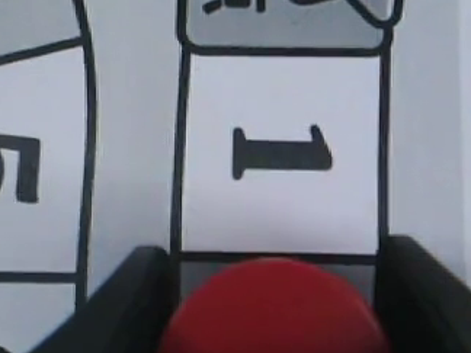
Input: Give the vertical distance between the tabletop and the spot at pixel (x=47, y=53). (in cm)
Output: 0.0
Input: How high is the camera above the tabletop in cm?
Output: 16.1
